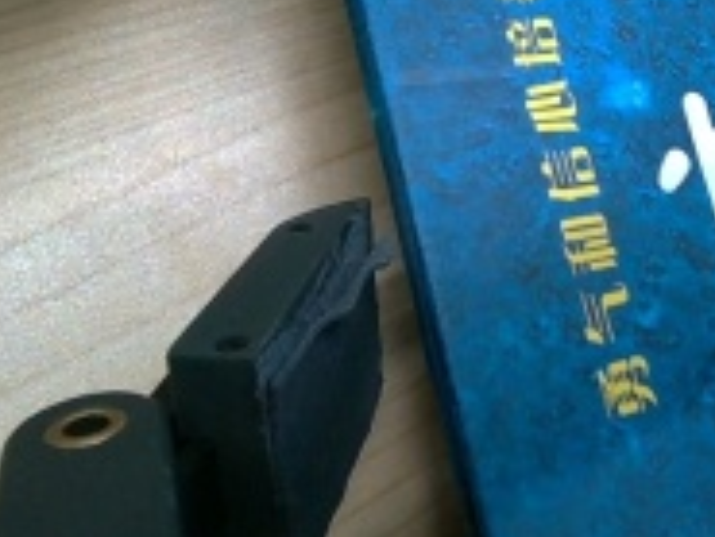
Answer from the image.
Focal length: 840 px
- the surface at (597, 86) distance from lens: 11 cm
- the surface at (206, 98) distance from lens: 13 cm
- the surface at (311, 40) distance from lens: 13 cm
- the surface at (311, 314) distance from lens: 8 cm
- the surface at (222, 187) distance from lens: 13 cm
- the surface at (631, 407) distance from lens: 10 cm
